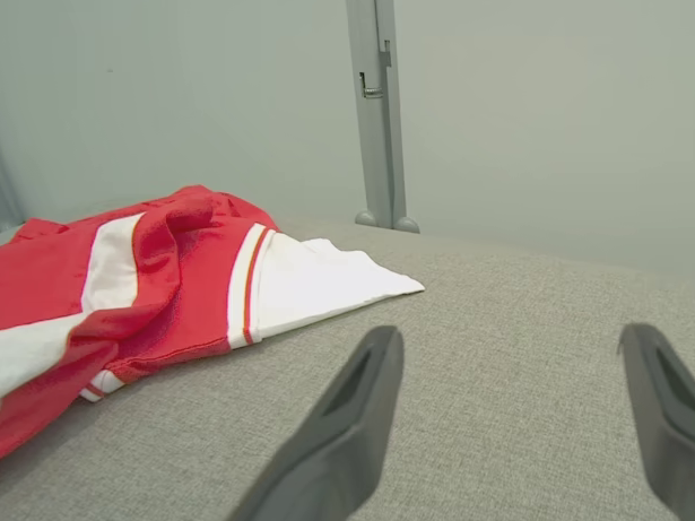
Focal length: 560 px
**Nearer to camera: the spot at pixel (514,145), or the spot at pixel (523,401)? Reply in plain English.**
The spot at pixel (523,401) is in front.

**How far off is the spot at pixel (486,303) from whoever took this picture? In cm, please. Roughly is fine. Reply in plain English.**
I'd say 36 cm.

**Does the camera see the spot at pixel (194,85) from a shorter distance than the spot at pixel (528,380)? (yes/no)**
No.

